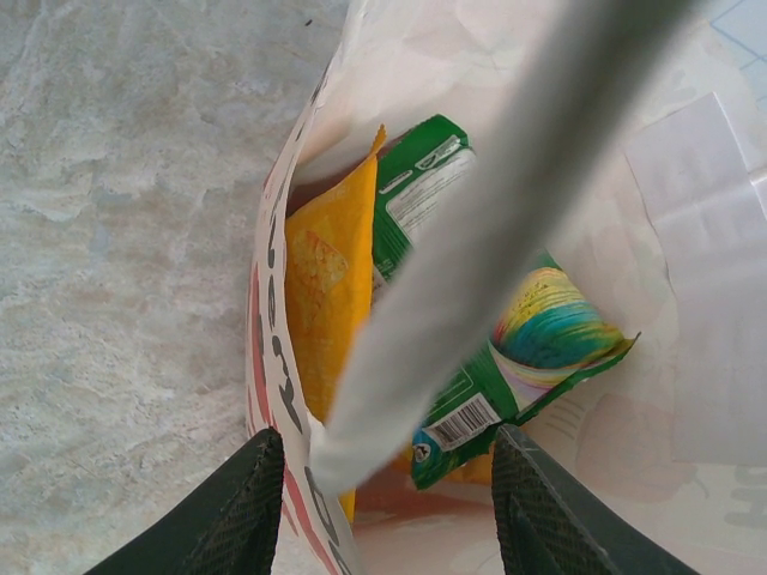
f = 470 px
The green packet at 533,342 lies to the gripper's right.
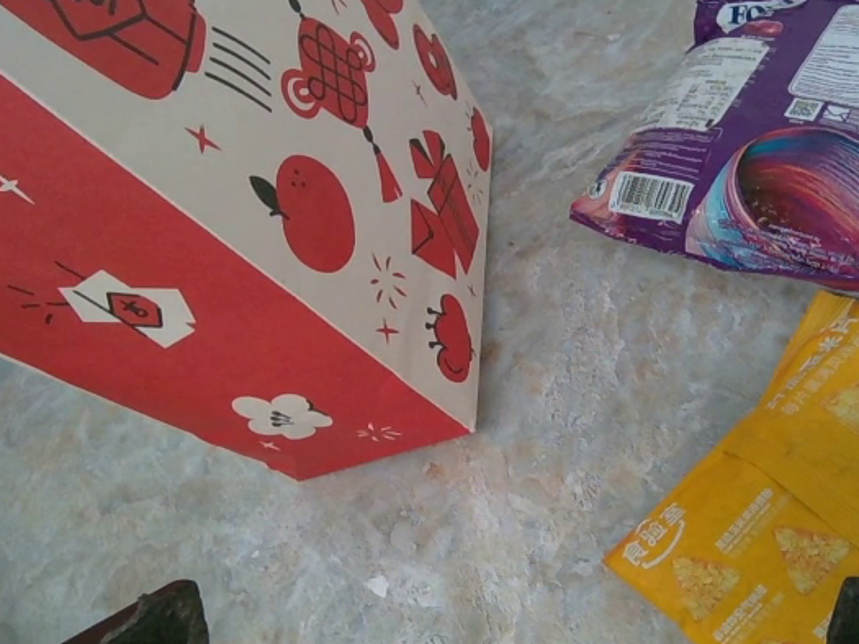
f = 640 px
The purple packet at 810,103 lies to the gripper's right.
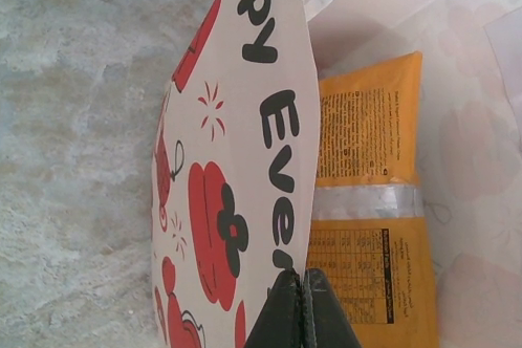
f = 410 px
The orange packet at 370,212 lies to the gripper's right.
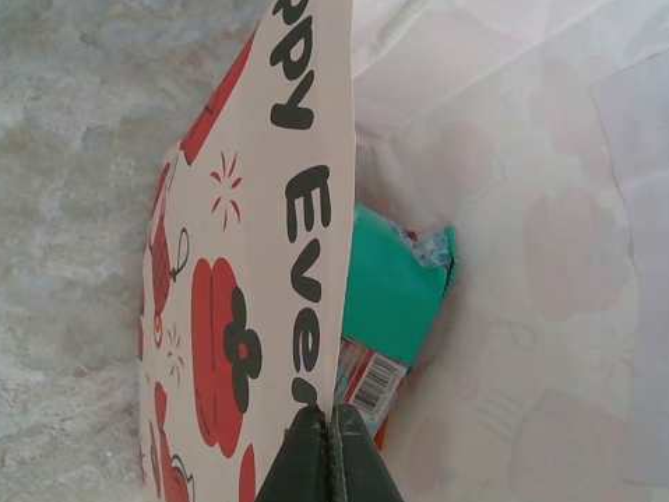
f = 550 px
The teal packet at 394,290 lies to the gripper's right.
